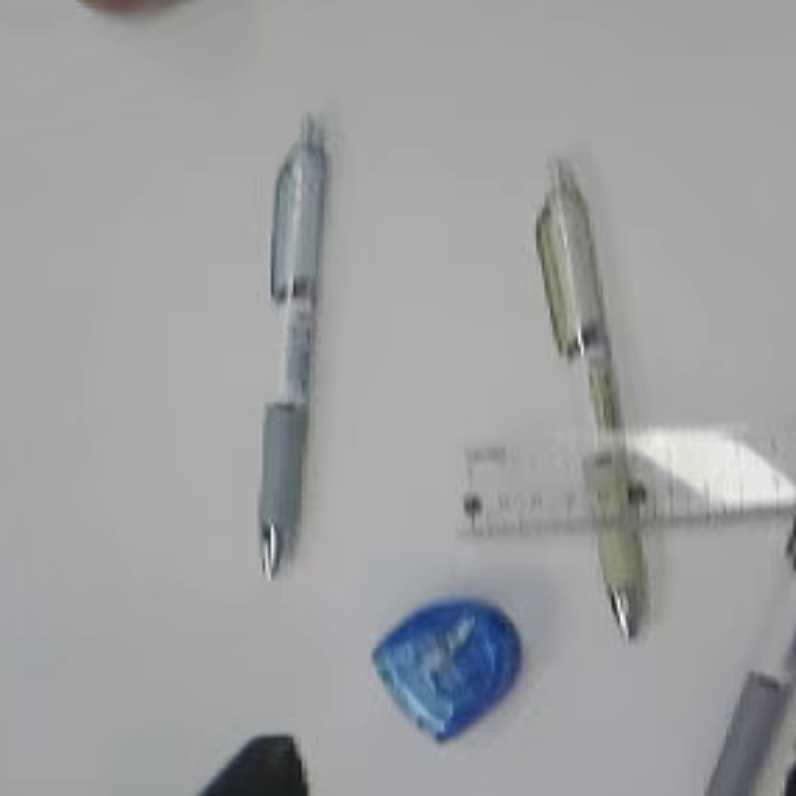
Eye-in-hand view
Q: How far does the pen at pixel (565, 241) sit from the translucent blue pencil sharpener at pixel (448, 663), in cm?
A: about 13.0 centimeters
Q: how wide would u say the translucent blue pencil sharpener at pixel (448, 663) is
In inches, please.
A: about 1.6 inches
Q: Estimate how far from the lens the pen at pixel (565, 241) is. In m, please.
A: about 0.406 meters
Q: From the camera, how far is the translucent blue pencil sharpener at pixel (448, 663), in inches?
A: about 15.9 inches
